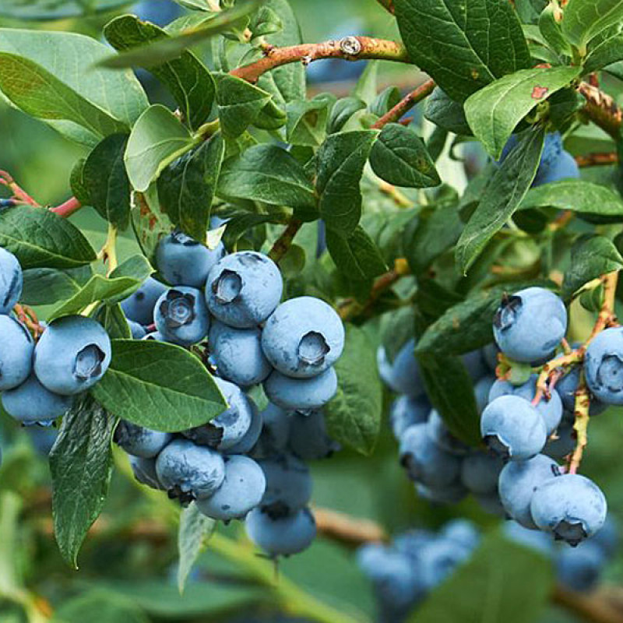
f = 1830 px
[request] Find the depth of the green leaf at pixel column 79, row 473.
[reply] 37.1 cm
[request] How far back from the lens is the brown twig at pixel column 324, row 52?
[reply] 37.6 cm
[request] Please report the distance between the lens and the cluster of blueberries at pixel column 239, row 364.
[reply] 36.7 cm
